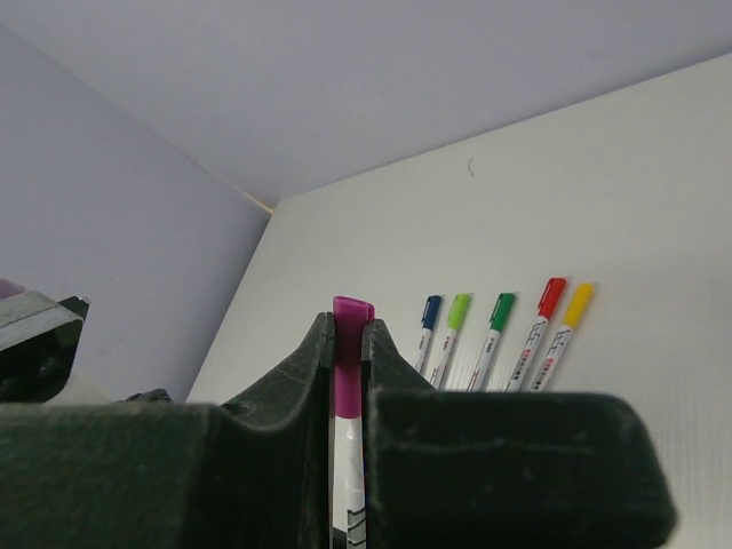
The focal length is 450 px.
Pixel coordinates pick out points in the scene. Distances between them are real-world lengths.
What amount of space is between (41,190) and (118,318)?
232 mm

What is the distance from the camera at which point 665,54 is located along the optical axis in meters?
0.436

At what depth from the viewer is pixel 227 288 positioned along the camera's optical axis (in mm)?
904

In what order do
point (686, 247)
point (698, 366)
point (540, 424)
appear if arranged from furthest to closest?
point (686, 247) → point (698, 366) → point (540, 424)

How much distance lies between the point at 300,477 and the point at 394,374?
2.9 cm

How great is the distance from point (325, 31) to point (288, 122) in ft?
0.641

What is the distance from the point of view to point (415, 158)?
679mm

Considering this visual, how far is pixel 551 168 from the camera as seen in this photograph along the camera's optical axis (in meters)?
0.493

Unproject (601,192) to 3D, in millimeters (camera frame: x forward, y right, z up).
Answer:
(436, 221, 77)

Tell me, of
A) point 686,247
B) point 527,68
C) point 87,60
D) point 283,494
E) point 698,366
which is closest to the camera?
point 283,494

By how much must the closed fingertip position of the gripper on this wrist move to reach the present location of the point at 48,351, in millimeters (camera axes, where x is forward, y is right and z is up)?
(19, -121, -14)

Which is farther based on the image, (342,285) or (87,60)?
(87,60)

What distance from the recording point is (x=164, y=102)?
2.434 feet

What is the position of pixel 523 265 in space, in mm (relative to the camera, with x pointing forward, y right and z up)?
(453, 150, 5)

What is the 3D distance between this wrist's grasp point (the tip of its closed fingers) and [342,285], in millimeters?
492

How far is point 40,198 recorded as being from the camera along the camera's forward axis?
69.4cm

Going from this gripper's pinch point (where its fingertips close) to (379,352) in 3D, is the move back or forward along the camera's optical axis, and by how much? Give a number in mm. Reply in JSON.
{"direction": "back", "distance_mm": 42}

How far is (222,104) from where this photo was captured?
27.74 inches

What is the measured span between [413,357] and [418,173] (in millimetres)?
290

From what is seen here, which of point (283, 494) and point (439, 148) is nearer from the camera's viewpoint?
point (283, 494)

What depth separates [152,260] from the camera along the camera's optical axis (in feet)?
2.643

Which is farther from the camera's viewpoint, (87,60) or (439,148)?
(87,60)

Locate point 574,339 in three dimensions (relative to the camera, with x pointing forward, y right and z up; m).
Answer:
(0.382, 0.171, -0.058)

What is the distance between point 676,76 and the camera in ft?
1.457

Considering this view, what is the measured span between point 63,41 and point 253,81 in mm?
311

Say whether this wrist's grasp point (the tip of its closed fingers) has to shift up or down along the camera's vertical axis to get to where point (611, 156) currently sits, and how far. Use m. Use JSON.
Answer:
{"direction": "up", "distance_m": 0.133}

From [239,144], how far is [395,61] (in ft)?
1.206
